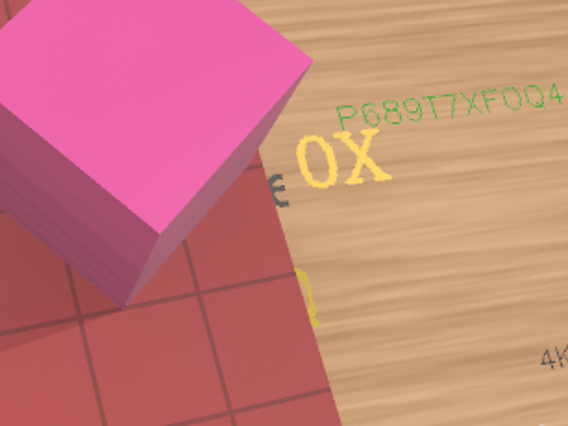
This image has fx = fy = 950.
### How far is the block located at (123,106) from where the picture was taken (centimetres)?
13.0 cm

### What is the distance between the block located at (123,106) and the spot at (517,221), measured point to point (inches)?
3.5 in

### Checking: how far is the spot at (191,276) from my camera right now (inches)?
6.5 in

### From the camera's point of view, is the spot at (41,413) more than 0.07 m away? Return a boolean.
true

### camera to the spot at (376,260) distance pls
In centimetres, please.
17.7 cm

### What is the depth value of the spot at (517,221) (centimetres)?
18.8 cm

